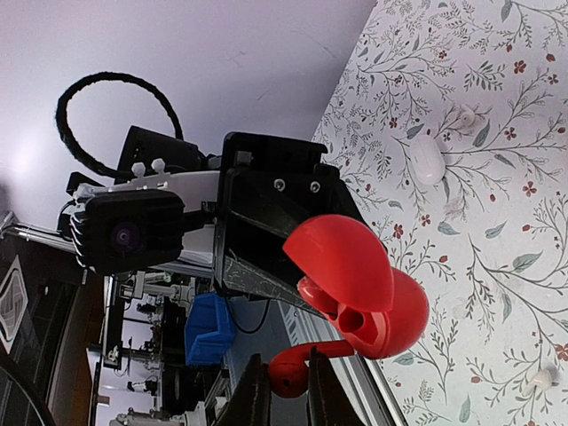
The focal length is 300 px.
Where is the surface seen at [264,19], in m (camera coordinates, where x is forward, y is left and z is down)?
(0.552, 0.044, -0.407)

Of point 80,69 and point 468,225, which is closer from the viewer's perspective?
point 468,225

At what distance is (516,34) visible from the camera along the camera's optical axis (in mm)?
229

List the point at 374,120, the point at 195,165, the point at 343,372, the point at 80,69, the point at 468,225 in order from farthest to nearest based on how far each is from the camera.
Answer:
the point at 80,69, the point at 374,120, the point at 343,372, the point at 468,225, the point at 195,165

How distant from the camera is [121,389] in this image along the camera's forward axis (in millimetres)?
2789

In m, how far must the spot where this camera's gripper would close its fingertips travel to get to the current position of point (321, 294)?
0.027

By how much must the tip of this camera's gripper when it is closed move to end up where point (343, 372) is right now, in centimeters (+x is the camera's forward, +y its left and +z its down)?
(29.4, -8.3, 17.9)

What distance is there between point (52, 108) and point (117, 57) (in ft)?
0.656

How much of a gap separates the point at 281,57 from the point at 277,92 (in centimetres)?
8.3

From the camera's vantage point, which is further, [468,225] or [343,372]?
[343,372]

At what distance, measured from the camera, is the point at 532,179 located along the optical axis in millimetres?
213

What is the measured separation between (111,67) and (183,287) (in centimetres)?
115.6

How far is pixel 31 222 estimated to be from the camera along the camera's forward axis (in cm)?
64.8

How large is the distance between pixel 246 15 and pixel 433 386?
0.700m

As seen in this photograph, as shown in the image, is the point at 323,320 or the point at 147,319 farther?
the point at 147,319

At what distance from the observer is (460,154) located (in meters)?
0.298

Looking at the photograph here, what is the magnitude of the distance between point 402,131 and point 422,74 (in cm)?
9.1

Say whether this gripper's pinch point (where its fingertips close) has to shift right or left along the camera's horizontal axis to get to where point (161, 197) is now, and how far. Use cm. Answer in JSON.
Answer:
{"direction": "left", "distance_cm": 5.9}

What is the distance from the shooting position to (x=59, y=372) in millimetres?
3003

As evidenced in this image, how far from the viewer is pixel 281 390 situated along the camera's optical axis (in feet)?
0.268

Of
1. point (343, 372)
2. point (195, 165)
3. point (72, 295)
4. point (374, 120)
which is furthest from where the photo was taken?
point (72, 295)

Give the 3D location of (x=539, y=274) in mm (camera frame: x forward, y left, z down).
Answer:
(191, -217, 54)

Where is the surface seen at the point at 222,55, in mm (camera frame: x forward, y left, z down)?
(577, 133, -331)

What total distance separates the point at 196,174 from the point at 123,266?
68 millimetres

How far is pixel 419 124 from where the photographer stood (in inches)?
14.36

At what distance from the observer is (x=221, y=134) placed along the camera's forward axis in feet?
2.214

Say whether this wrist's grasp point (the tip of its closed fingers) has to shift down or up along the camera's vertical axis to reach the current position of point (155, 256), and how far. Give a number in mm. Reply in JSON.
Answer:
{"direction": "up", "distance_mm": 31}
